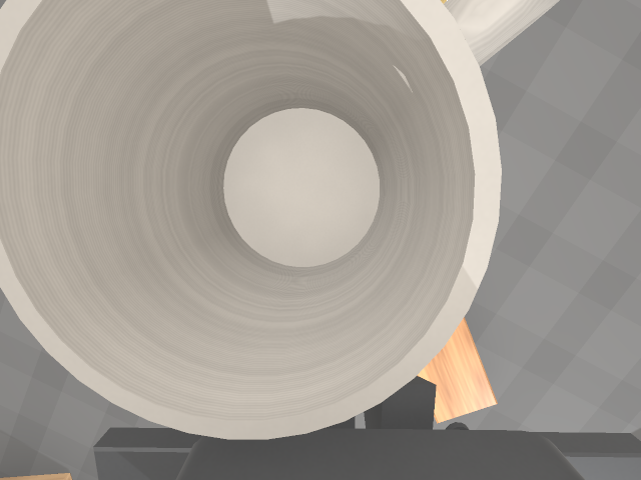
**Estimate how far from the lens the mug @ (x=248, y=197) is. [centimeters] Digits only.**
11.8

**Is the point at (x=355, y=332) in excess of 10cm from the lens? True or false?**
False

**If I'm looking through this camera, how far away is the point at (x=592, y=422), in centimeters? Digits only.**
13.2

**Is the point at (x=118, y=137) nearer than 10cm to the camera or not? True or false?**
True

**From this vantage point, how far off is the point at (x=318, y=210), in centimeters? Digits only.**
11.8

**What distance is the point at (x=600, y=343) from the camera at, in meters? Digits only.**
0.126

